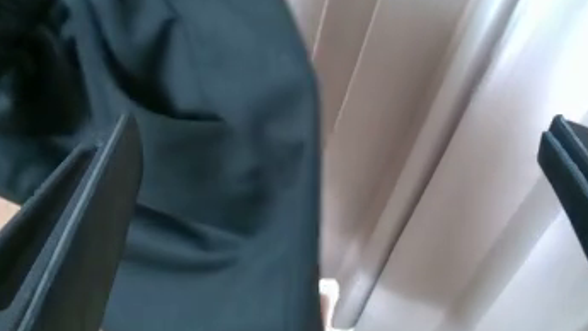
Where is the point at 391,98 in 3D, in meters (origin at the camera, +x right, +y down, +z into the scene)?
(0.184, -0.127, 1.037)

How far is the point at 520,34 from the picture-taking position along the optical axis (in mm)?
744

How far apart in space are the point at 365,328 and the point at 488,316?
49.9 cm

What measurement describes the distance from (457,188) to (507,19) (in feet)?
0.984

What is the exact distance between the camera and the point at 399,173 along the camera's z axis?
1.092m

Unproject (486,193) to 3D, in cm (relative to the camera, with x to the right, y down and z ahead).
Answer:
(31.7, 4.6, 89.9)

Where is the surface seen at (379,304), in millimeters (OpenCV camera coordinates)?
(196, 317, 1256)

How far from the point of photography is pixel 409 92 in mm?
1003

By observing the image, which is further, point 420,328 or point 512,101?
point 420,328

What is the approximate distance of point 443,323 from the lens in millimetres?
1091

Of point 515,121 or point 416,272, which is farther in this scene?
point 416,272

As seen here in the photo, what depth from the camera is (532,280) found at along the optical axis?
81.9cm

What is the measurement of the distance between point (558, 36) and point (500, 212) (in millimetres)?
315

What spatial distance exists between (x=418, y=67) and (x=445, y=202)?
0.241 metres

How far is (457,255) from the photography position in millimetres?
1001

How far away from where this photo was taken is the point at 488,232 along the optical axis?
36.56 inches

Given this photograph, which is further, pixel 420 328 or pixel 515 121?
pixel 420 328

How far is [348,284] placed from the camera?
1326 millimetres

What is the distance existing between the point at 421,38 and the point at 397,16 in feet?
0.187

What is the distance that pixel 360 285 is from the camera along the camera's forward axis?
4.147 ft

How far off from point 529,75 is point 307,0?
1.770ft
